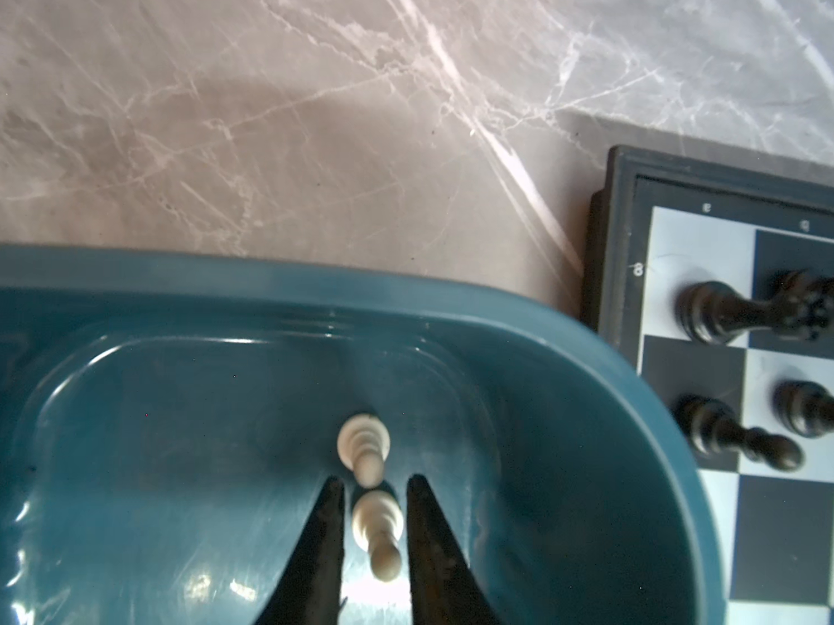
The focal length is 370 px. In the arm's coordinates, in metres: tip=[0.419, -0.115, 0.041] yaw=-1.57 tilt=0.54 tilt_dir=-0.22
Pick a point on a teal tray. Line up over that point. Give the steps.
Teal tray: at (260, 280)
Going straight down, the gripper lands at: (369, 484)
Offset right in the picture ≈ -0.021 m
Offset up in the picture ≈ 0.049 m
Picture right, in the arm's axes = (cos(yaw), sin(yaw)) = (cos(-1.57), sin(-1.57)) = (0.001, -1.000)
Picture up, in the arm's axes = (-sin(yaw), cos(yaw)) = (1.000, 0.001)
Move = offset right * picture right + offset up * picture up = -0.021 * (0.001, -1.000) + 0.049 * (1.000, 0.001) = (0.049, 0.021) m
Target = tip + move = (0.419, -0.115) + (0.049, 0.021) = (0.468, -0.094) m
Length of the move = sqrt(0.049^2 + 0.021^2) = 0.053 m
Lined up already (within 0.02 m)? 0.053 >= 0.02, so no
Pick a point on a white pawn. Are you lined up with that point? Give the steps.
White pawn: at (377, 529)
Going straight down, the gripper lands at: (369, 484)
Offset right in the picture ≈ 0.003 m
Offset up in the picture ≈ -0.013 m
Picture right, in the arm's axes = (cos(yaw), sin(yaw)) = (cos(-1.57), sin(-1.57)) = (0.001, -1.000)
Picture up, in the arm's axes = (-sin(yaw), cos(yaw)) = (1.000, 0.001)
Move = offset right * picture right + offset up * picture up = 0.003 * (0.001, -1.000) + (-0.013) * (1.000, 0.001) = (-0.013, -0.003) m
Target = tip + move = (0.419, -0.115) + (-0.013, -0.003) = (0.406, -0.118) m
Length of the move = sqrt((-0.013)^2 + (-0.003)^2) = 0.013 m
Lined up (within 0.02 m)? 0.013 < 0.02, so yes
